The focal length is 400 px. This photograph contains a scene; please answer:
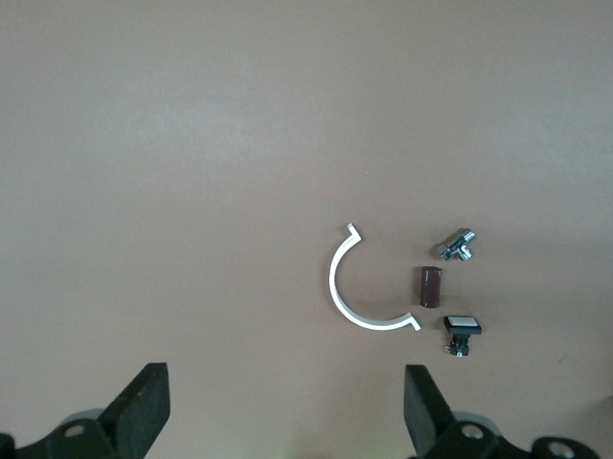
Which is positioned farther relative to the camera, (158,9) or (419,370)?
(158,9)

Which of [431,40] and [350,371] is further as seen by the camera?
[350,371]

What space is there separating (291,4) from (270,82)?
0.115 metres

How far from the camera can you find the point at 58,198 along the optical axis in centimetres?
66.5

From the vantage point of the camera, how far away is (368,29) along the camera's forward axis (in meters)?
0.592

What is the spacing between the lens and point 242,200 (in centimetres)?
64.2

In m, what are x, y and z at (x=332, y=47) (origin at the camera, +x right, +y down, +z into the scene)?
(0.039, -0.271, 0.600)

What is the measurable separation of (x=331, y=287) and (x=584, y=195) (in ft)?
1.348

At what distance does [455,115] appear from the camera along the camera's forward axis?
59.9 centimetres

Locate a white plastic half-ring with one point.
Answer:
[337,302]

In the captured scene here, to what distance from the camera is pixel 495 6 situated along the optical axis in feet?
1.884

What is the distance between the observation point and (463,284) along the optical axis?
63.2cm

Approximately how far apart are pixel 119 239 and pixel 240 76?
1.090ft

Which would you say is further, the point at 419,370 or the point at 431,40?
the point at 431,40

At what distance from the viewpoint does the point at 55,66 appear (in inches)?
25.02

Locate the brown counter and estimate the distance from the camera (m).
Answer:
(186,139), 0.636 m

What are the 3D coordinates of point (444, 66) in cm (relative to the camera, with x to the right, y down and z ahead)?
(20.4, -24.1, 59.1)

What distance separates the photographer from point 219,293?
0.667 meters

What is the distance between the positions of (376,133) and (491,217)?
0.726ft
